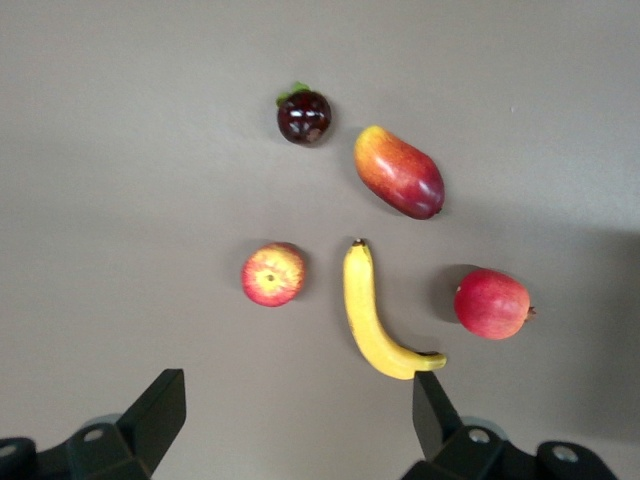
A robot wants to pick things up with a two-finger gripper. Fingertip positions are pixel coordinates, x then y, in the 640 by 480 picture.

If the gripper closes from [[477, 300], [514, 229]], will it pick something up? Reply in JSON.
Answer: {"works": false, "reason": "finger_hits_object"}

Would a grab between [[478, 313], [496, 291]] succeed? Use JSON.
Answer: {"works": false, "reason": "too_narrow"}

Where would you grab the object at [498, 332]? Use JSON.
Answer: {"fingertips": [[458, 328], [521, 276]]}

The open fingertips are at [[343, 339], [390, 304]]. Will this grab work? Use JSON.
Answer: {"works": true}

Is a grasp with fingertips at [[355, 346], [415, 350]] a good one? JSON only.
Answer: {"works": false, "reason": "finger_hits_object"}

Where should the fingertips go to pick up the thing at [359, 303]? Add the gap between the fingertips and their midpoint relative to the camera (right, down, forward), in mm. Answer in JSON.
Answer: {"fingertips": [[347, 335], [386, 310]], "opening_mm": 60, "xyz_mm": [55, 100, 490]}

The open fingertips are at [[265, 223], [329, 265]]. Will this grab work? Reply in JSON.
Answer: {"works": false, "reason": "slips"}

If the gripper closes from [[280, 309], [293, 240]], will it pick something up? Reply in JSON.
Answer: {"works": true}

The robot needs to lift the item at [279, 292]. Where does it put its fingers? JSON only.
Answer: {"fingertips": [[247, 248], [304, 296]]}

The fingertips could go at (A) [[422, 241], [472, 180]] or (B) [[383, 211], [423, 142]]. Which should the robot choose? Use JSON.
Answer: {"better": "B", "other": "slips"}

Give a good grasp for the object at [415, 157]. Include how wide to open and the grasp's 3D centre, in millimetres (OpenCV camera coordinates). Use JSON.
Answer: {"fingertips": [[376, 207], [420, 140]], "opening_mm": 88, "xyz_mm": [85, -79, 440]}

